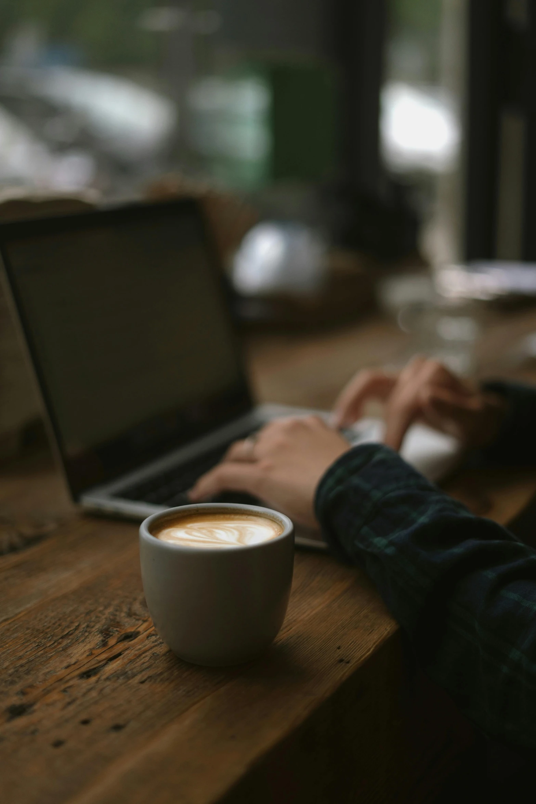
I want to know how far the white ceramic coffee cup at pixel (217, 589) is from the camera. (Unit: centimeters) 67.3
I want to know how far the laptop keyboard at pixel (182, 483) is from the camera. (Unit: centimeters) 91.4
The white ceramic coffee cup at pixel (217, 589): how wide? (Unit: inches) 3.3
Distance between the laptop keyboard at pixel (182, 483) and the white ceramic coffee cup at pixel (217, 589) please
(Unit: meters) 0.248
